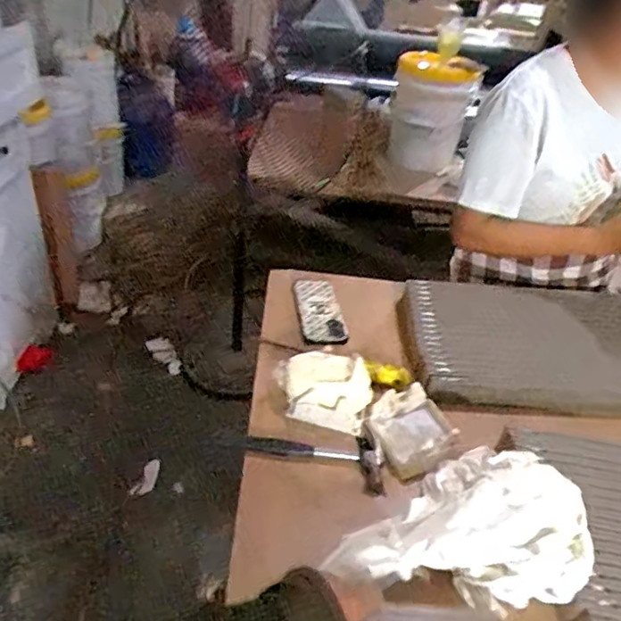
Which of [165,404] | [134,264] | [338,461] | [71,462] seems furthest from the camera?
[134,264]

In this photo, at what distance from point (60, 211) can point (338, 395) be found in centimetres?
181.4

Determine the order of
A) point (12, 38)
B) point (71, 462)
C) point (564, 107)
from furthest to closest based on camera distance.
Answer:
point (71, 462) → point (12, 38) → point (564, 107)

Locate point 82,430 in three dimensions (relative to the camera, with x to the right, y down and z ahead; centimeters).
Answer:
(-76.1, 40.1, 181.9)

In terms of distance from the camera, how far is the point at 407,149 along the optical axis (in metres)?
2.055

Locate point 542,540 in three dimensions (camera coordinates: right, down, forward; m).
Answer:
(0.250, 0.249, 0.589)

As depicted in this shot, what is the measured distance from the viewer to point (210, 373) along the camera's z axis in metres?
1.973

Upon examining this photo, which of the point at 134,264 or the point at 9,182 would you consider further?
the point at 134,264

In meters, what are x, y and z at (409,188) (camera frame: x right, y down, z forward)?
(0.392, -0.479, 2.144)

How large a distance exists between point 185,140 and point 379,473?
236.4cm

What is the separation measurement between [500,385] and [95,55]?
2.417 meters

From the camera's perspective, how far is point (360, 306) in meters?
1.009

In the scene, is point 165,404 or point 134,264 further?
point 134,264

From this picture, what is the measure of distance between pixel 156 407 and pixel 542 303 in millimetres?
1382

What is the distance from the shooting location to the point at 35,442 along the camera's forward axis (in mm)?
1694

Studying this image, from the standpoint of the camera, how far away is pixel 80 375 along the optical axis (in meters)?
1.971

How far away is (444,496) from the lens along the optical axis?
0.625 meters

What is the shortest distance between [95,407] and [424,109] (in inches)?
62.49

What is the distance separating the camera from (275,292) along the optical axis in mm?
1016

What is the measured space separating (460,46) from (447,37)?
0.081 metres

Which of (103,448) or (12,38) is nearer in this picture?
(12,38)

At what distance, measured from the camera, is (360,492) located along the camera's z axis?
0.722 metres

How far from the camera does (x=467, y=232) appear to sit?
1070mm
